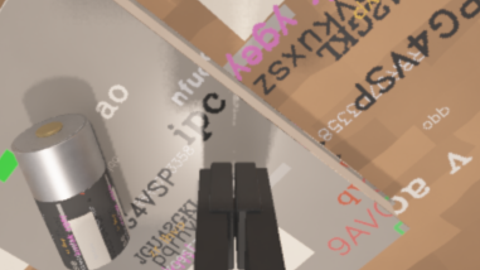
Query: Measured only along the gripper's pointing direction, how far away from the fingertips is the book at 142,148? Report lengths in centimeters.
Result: 1.4 cm.
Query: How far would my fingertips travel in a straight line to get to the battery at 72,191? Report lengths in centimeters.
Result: 5.4 cm.
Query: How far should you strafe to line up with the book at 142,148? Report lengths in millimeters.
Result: Left 33 mm.
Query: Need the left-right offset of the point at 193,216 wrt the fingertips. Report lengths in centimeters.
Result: Left 1.5 cm.
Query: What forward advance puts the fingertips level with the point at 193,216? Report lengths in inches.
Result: 0.5 in.
